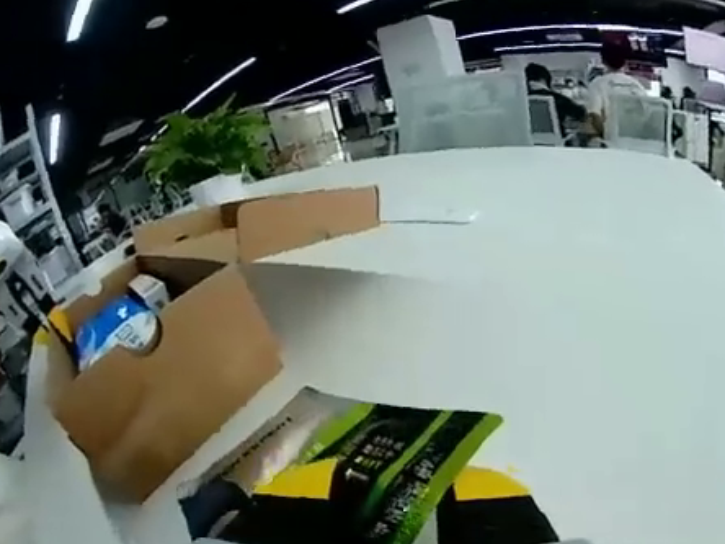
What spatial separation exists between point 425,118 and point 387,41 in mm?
4999

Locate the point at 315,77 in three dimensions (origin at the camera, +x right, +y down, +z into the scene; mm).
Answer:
(-812, -3304, 5112)

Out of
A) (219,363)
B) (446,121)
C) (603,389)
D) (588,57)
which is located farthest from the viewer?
(588,57)

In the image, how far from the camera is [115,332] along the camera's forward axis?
251 millimetres

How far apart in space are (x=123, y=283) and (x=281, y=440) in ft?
1.14

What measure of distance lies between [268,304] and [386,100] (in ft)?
19.41

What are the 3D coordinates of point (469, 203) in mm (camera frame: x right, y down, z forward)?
(158, -105, 489)

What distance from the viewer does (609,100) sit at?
162.5cm

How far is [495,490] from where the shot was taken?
7.6 centimetres

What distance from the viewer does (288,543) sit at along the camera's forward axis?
2.21 inches

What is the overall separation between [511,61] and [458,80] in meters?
5.07

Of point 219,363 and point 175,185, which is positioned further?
point 175,185

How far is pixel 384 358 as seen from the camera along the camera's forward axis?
0.23 m

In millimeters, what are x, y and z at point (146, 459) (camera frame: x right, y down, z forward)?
(-138, 112, 159)

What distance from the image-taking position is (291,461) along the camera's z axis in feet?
0.53

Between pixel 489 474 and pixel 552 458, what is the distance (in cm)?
7.7

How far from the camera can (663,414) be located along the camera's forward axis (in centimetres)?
12.1

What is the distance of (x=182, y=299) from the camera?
0.18m

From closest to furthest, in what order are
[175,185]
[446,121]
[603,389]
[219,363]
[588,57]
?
1. [603,389]
2. [219,363]
3. [175,185]
4. [446,121]
5. [588,57]

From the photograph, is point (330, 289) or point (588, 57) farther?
point (588, 57)

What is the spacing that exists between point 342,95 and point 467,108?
5.13 meters

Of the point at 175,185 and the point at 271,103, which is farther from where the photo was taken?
the point at 271,103

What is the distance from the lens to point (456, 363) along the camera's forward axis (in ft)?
0.69
